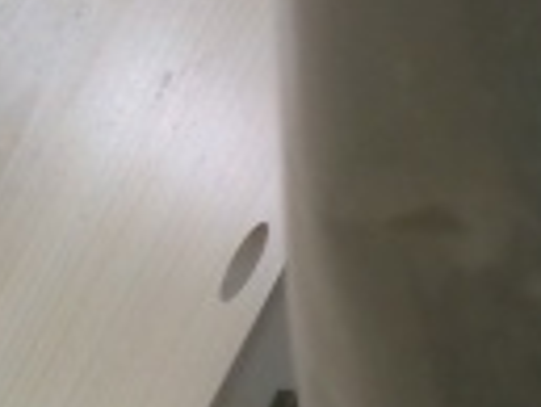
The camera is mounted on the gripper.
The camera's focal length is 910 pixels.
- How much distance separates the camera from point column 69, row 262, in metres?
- 0.336m
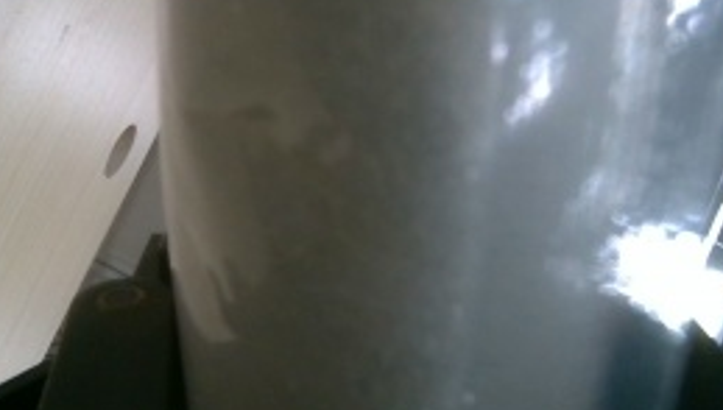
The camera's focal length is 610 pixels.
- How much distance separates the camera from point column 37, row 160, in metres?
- 0.330m
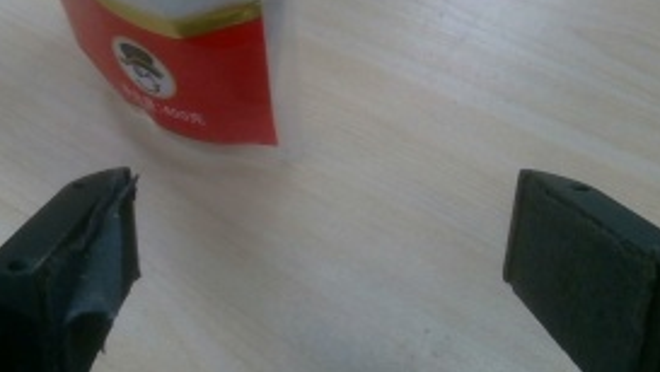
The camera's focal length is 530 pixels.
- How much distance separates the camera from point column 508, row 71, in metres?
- 0.201m
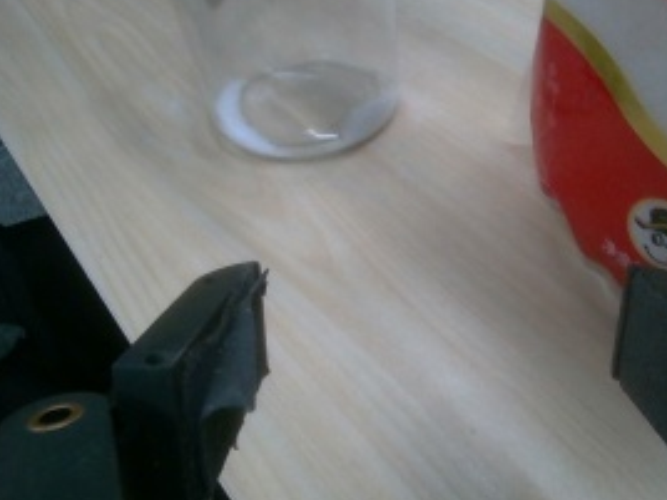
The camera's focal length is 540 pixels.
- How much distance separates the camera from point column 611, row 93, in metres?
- 0.125m
